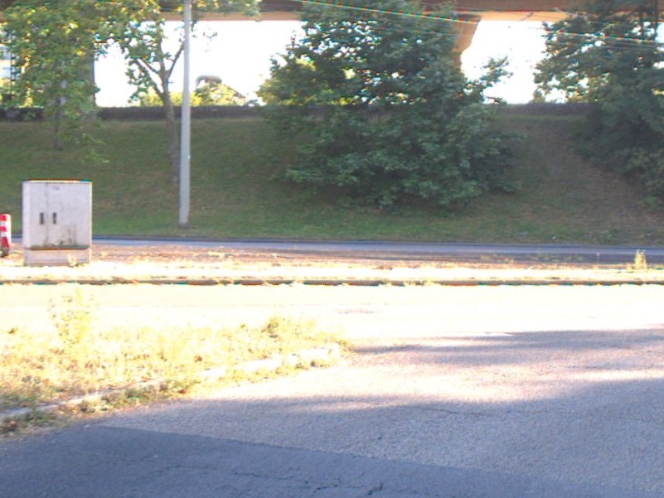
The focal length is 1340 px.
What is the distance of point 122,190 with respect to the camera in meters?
53.2

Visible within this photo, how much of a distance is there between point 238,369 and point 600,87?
148 feet

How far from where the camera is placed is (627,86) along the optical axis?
55046 mm

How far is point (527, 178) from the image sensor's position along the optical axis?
5610 centimetres

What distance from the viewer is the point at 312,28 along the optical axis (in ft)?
171

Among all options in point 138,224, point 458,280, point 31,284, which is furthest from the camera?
point 138,224

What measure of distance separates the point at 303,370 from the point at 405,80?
41.2 meters

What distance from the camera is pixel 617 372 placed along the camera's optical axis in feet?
45.3

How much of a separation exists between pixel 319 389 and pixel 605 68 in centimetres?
4647

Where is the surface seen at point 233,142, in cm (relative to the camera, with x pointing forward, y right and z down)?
(5940, -438, -449)

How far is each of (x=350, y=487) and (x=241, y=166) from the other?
162 feet

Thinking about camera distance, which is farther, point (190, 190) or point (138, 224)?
point (190, 190)

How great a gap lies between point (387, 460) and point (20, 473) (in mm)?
2312

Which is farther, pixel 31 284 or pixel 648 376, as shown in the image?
pixel 31 284

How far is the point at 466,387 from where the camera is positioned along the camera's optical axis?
12.3 metres

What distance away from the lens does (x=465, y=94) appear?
2250 inches

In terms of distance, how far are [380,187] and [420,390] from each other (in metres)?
41.6

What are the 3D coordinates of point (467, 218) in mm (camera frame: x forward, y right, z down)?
(52753, 5202, -1140)

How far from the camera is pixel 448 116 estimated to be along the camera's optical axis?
5360 cm

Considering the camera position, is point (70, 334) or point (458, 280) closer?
point (70, 334)

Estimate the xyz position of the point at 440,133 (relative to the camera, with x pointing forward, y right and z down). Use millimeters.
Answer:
(53162, 4241, -4331)

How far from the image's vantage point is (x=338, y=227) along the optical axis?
5060cm

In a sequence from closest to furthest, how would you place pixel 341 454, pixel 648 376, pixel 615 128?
1. pixel 341 454
2. pixel 648 376
3. pixel 615 128
